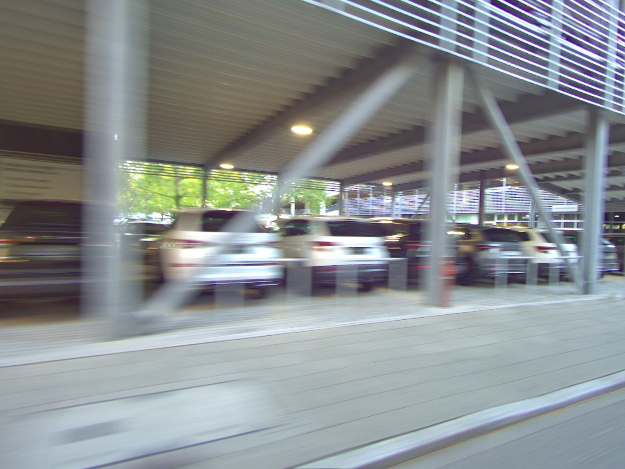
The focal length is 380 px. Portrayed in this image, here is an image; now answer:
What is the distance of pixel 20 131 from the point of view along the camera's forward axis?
55.1 feet

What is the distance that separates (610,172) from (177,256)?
23801mm

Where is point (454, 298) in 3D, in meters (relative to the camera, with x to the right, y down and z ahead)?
(2.69, 1.16, 7.16)

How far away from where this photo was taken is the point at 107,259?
4.46 metres

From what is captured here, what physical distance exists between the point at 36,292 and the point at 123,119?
2.43 meters

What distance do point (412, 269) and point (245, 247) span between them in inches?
154

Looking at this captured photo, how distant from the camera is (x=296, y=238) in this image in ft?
25.7

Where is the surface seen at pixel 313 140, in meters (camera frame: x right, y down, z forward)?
(0.03, -1.32, 5.64)

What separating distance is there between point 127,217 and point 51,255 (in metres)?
1.33

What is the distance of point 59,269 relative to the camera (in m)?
5.03

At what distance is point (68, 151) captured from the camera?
17.5 metres

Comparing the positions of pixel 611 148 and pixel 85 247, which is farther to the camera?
pixel 611 148

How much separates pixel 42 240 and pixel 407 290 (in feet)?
20.6

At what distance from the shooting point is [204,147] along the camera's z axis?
20999mm

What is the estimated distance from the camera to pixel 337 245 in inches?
285

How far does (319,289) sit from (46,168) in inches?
598

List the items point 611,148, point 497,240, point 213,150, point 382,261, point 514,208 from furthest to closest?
point 514,208
point 213,150
point 611,148
point 497,240
point 382,261

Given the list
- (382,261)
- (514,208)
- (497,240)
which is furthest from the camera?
(514,208)

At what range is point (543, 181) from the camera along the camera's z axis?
2521 cm

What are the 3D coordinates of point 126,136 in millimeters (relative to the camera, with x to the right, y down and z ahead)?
(-2112, -1072, 4480)

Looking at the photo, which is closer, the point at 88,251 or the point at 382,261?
the point at 88,251

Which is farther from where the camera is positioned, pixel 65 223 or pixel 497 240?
pixel 497 240

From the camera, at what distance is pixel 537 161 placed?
21.0 metres
